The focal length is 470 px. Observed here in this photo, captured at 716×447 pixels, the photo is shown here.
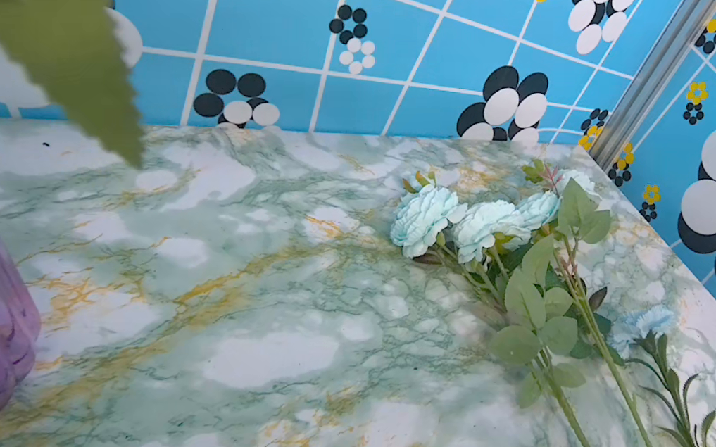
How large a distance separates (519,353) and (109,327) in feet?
0.948

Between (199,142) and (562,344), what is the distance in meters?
0.376

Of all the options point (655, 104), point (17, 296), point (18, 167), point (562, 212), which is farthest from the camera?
point (655, 104)

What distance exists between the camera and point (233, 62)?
1.568ft

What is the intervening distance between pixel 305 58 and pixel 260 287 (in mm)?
223

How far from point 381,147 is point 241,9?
0.655ft

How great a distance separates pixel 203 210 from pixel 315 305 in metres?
0.121

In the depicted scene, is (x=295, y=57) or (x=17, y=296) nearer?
(x=17, y=296)

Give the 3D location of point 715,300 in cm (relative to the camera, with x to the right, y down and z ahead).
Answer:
(48.2, 10.1, 54.3)

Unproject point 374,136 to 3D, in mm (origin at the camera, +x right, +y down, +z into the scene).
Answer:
(27, -100, 587)

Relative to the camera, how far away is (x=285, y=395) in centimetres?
34.2

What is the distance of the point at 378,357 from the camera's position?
37.6 centimetres

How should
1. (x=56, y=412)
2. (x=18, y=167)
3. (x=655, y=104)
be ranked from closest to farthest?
1. (x=56, y=412)
2. (x=18, y=167)
3. (x=655, y=104)

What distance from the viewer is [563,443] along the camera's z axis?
0.356 m

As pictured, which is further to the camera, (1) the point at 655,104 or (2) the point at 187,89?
(1) the point at 655,104

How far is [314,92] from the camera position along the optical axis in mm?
525

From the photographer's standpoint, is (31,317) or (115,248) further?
(115,248)

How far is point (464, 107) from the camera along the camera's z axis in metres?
0.601

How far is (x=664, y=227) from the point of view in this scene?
66.8cm

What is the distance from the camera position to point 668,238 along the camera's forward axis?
66.1 centimetres

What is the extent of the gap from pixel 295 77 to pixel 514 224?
10.27 inches

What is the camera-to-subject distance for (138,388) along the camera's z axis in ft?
1.076

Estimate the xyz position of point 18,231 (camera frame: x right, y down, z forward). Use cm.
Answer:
(-21.3, 0.4, 38.5)
